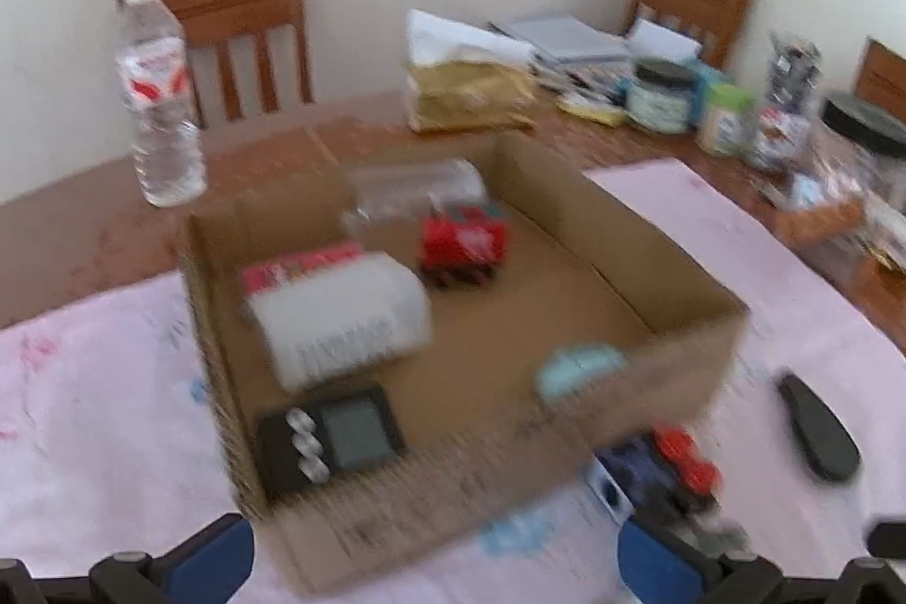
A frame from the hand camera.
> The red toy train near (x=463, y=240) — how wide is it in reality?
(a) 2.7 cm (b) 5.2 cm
(b) 5.2 cm
